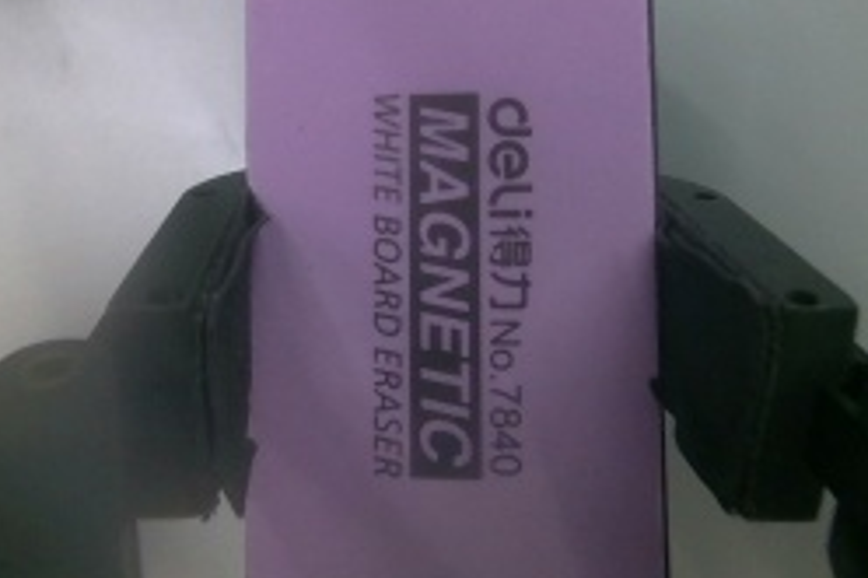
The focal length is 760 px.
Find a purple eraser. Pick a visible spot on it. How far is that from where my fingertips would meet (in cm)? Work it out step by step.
Where the fingertips would meet: pixel (436, 240), depth: about 11.2 cm
Purple eraser: pixel (456, 418), depth: about 8.0 cm
Forward = object depth - fingertip depth = 8.0 - 11.2 = -3.2 cm
Right of the fingertips: about 0.0 cm
Down from the fingertips: about 1.6 cm
Total distance = sqrt(forward^2 + right^2 + down^2) = sqrt((-3.2)^2 + 0.0^2 + 1.6^2) = 3.6 cm
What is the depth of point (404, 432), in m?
0.080
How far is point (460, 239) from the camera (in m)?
0.081
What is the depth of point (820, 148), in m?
0.123
